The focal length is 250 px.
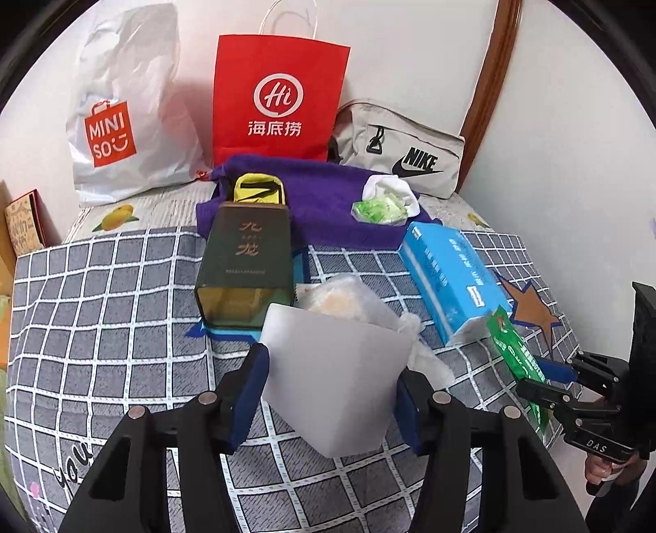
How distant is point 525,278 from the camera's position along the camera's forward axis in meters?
0.406

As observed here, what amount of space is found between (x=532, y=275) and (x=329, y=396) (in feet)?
1.893

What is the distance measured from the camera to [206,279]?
0.178 meters

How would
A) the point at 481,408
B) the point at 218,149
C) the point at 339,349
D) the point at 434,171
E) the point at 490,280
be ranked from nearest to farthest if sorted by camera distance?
the point at 339,349
the point at 481,408
the point at 490,280
the point at 218,149
the point at 434,171

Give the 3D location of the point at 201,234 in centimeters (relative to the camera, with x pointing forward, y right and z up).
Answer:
(26.7, -14.3, 5.9)

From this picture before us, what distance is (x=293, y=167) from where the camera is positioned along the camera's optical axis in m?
0.432

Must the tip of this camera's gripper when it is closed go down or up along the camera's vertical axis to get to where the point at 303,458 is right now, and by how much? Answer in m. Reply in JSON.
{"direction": "down", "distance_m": 0.096}

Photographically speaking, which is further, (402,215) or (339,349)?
(402,215)

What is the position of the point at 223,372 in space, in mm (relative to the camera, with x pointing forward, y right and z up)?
(190, -84, -74)

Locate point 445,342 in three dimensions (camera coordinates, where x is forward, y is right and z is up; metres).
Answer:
(0.251, 0.134, -0.063)

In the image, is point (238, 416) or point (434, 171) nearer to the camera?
point (238, 416)

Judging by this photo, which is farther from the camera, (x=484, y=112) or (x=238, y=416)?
(x=484, y=112)

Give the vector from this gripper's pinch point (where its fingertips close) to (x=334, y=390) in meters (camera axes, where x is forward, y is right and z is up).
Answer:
(-0.041, 0.004, -0.005)

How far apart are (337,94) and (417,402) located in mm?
481

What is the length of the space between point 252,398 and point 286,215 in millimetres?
205

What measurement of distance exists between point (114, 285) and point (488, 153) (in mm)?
941

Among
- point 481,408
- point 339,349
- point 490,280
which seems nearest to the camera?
point 339,349

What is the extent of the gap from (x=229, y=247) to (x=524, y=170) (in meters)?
0.771

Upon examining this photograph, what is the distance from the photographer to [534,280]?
0.406 meters

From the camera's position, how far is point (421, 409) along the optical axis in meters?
0.071

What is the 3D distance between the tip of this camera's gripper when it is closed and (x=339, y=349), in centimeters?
4.0

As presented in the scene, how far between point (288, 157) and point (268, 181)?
0.397 ft

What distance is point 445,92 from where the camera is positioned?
505 millimetres

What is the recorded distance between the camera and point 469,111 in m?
0.562

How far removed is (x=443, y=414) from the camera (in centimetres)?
6.6

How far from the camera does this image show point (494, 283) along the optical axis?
0.256 m

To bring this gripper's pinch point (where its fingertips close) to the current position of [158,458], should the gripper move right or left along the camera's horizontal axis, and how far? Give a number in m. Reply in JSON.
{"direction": "left", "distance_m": 0.050}
